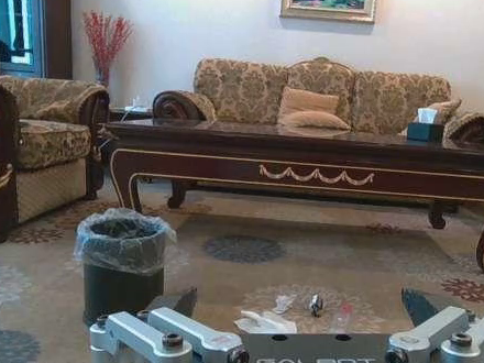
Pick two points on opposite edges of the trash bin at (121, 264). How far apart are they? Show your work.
Actual size ~ 20.1 cm
Edges: (84, 269), (164, 259)
Apparent size = sqrt((164 - 84)**2 + (269 - 259)**2) = 81 px
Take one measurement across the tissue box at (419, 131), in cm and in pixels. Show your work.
Actual size ~ 15.9 cm
Edges: (407, 130), (442, 133)
Apparent size = sqrt((442 - 407)**2 + (133 - 130)**2) = 35 px
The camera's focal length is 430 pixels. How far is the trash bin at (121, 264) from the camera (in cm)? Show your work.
Distance = focal length * actual size / apparent size = 430 * 20.1 / 81 = 106.7 cm
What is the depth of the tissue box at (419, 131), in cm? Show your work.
Distance = focal length * actual size / apparent size = 430 * 15.9 / 35 = 195.3 cm
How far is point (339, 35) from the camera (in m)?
3.654
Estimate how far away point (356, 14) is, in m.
3.603
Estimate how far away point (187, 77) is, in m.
3.770
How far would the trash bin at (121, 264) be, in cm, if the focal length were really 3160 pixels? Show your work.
Distance = focal length * actual size / apparent size = 3160 * 20.1 / 81 = 784.1 cm
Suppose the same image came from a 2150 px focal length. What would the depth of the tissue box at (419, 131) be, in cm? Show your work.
Distance = focal length * actual size / apparent size = 2150 * 15.9 / 35 = 976.7 cm
